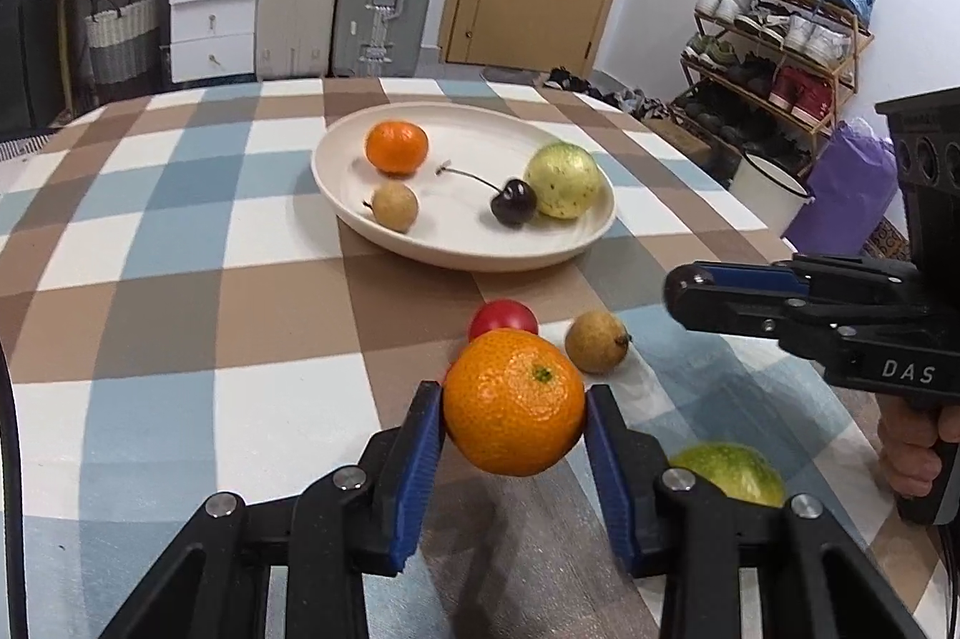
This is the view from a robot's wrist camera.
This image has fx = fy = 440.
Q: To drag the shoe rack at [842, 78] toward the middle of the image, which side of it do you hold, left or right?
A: left
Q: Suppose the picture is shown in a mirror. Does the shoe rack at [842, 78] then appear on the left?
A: yes
